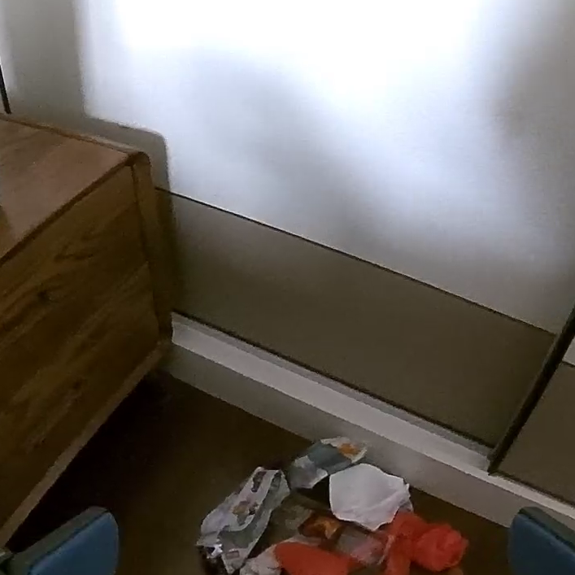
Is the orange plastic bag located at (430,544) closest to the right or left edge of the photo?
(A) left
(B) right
(B) right
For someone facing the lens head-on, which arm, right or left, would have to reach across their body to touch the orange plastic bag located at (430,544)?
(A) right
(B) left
(A) right
